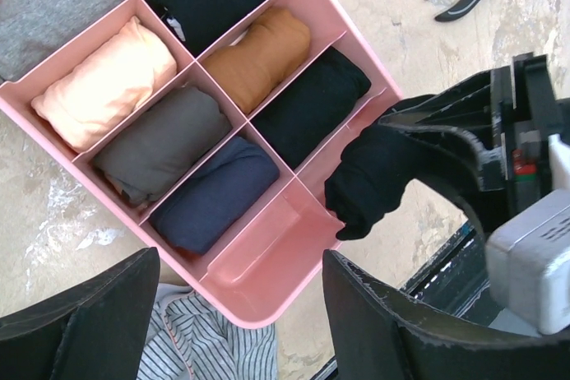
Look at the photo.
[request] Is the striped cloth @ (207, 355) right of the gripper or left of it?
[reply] left
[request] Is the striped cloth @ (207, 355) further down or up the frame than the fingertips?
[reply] down
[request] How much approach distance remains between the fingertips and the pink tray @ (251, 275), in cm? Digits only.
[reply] 9.3
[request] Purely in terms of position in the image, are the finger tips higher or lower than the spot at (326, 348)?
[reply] higher
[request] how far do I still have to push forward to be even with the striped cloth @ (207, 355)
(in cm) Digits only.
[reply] 3.1
